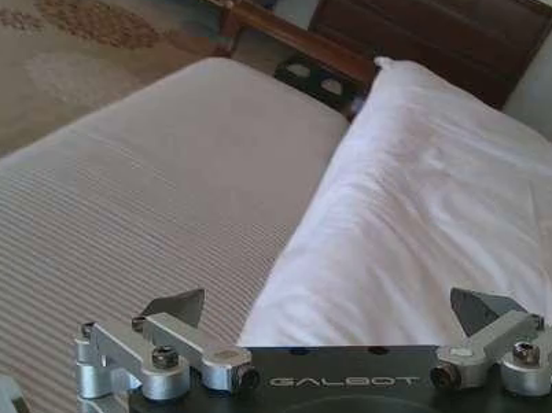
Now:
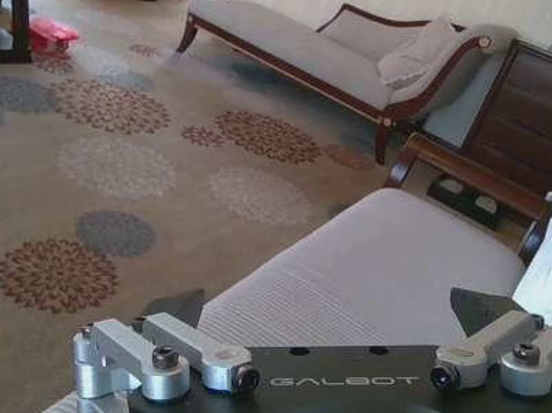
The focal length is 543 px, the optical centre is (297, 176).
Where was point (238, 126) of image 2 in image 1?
[62, 10]
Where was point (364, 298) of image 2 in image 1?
[176, 156]
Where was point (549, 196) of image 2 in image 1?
[377, 61]
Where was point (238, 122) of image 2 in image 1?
[62, 6]
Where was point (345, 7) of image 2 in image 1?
out of view
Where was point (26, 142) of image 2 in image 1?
out of view
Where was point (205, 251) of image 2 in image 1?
[21, 139]
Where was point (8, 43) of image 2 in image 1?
out of view
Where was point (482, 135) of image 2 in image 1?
[326, 17]
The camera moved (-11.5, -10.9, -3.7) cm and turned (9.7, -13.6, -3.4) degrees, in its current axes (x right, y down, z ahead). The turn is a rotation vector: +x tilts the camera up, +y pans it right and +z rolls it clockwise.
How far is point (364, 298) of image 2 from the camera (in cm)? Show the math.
In image 1: (176, 156)
Lens distortion: small
Without the rotation = (176, 156) rotated by (-9.7, 13.6, 3.4) degrees = (305, 245)
Parallax in x = 305 - 364 = -59 px
Pixels from centre = 305 - 297 = 8 px
Depth = (focal length · move right - pixels from centre · move ahead) / parallax = (543 · (-11.5) - 8 · (-3.7)) / (-59) = (-6244.5 - (-29.6)) / (-59) = -6214.9 / (-59) = 105.3 cm
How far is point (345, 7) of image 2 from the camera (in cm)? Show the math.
In image 1: out of view, so can't triangulate
Estimated depth ≈ 363.7 cm
